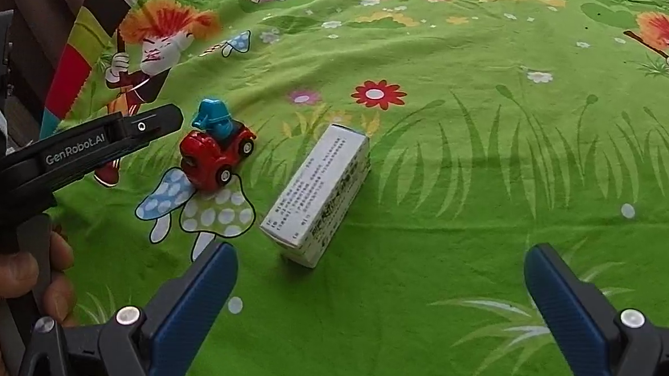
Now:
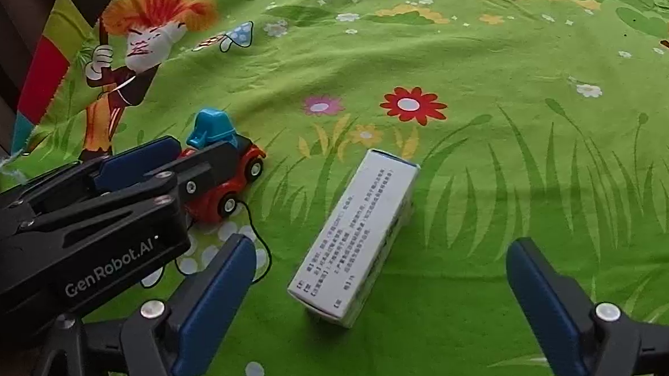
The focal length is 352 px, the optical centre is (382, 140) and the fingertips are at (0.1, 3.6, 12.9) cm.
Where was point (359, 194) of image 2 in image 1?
[319, 156]
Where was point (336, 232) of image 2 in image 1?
[299, 183]
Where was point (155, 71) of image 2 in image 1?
[166, 74]
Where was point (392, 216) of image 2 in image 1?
[342, 172]
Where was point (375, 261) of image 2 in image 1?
[329, 207]
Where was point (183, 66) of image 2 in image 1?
[190, 69]
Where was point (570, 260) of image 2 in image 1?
[506, 218]
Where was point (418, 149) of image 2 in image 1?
[378, 129]
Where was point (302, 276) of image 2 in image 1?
[271, 215]
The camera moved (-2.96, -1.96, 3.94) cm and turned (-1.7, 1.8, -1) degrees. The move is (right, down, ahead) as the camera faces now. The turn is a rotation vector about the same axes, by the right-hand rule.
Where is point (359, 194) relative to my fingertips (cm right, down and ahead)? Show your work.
Match in image 1: (319, 156)
Lens distortion: small
Corrected for the turn = (319, 156) rotated by (1.7, -1.8, 1) degrees = (307, 144)
Shift in x = 307 - 359 = -52 px
Pixels from centre = 307 - 382 = -75 px
Depth = (focal length × move right - pixels from centre × move ahead) / shift = (352 × (-2.96) - (-75) × 3.94) / (-52) = (-1041.92 - (-295.5)) / (-52) = -746.42 / (-52) = 14.4 cm
Right of the camera = (x - centre x) × depth / focal length = (359 - 382) × 14.4 / 352 = -0.9 cm
Down from the camera = (y - centre y) × depth / focal length = (194 - 140) × 14.4 / 352 = 2.2 cm
Offset = (right, down, depth) - fingertips = (-0.9, 2.2, 14.4) - (0.1, 3.6, 12.9) = (-1.0, -1.4, 1.5) cm
Is that point where the fingertips would close? no
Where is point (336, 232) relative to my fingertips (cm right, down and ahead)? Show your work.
Match in image 1: (299, 183)
Lens distortion: small
Corrected for the turn = (299, 183) rotated by (1.7, -1.8, 1) degrees = (287, 171)
Shift in y = 171 - 232 = -61 px
Pixels from centre = 171 - 140 = 31 px
Depth = (focal length × move down - pixels from centre × move ahead) / shift = (352 × (-1.96) - 31 × 3.94) / (-61) = (-689.92 - 122.14) / (-61) = -812.06 / (-61) = 13.3 cm
Right of the camera = (x - centre x) × depth / focal length = (336 - 382) × 13.3 / 352 = -1.7 cm
Down from the camera = (y - centre y) × depth / focal length = (232 - 140) × 13.3 / 352 = 3.5 cm
Offset = (right, down, depth) - fingertips = (-1.7, 3.5, 13.3) - (0.1, 3.6, 12.9) = (-1.8, -0.1, 0.4) cm
Is that point where the fingertips would close? yes
